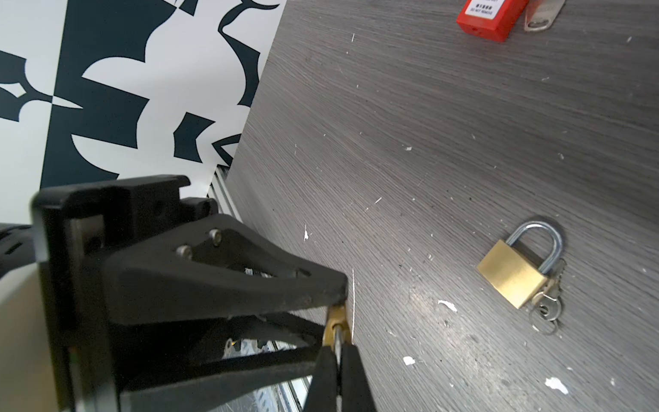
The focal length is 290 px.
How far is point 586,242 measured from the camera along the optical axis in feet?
0.551

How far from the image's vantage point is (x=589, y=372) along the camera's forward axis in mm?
162

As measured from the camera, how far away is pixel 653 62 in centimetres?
15.3

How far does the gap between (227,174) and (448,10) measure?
54.7cm

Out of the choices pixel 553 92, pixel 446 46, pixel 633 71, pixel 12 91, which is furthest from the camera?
pixel 12 91

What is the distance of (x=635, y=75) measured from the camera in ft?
0.518

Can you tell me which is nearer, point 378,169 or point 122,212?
point 122,212

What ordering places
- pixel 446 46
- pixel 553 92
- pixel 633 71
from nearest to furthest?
pixel 633 71 → pixel 553 92 → pixel 446 46

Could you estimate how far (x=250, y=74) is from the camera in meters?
0.622

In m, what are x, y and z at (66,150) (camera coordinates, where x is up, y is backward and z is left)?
(0.097, -0.536, 0.476)

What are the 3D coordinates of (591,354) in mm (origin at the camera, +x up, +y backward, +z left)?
(-79, -162, -150)

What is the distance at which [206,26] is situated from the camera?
0.542 m

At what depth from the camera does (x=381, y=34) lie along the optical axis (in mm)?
321

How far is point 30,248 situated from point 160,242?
0.065m

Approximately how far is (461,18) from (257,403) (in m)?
0.488

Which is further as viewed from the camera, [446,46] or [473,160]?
[446,46]

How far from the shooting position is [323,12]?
0.419 meters

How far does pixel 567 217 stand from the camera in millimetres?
176

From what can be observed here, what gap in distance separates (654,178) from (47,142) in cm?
76.9

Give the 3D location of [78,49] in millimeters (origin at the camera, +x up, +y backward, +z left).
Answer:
(242, -477, 410)

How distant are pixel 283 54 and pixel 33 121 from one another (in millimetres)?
431

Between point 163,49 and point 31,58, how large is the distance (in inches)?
7.19

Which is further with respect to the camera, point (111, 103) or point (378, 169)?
point (111, 103)
